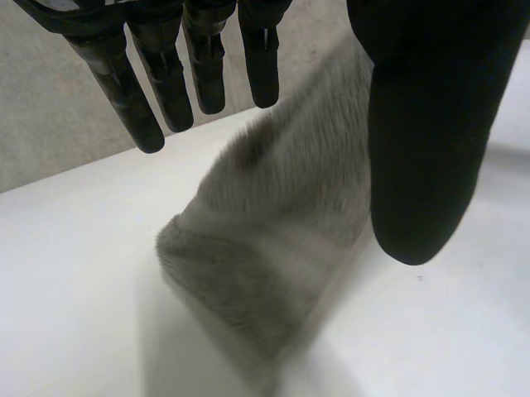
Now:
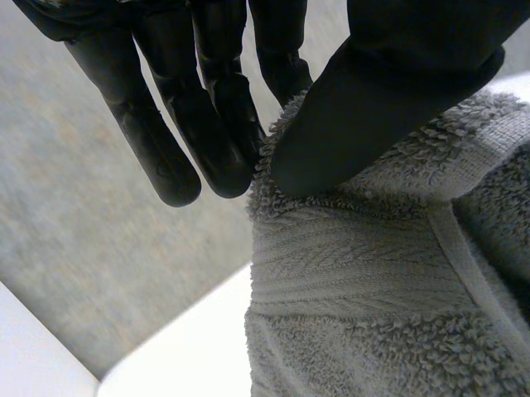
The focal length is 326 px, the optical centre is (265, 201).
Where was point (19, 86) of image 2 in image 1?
out of view
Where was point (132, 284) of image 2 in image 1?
[26, 113]
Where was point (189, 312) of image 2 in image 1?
[89, 165]
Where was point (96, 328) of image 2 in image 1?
out of view
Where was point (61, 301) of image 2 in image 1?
out of view
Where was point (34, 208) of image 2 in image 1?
out of view
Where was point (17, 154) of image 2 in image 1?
out of view
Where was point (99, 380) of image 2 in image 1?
out of view
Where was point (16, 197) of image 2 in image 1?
out of view
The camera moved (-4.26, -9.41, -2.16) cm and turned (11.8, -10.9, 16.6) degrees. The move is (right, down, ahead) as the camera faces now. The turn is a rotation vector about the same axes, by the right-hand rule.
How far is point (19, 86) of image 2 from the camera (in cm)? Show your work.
In image 1: out of view, so can't triangulate
Estimated depth ≈ 60.2 cm
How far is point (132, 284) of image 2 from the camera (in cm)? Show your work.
In image 1: (26, 113)
Lens distortion: small
Without the rotation = (26, 113) rotated by (-11.8, 10.9, -16.6) degrees = (108, 241)
Shift in y = 241 - 284 = -43 px
Pixels from centre = 241 - 201 = 40 px
Depth = (focal length × move down - pixels from centre × move ahead) / shift = (326 × (-9.41) - 40 × (-2.16)) / (-43) = (-3067.66 - (-86.4)) / (-43) = -2981.26 / (-43) = 69.3 cm
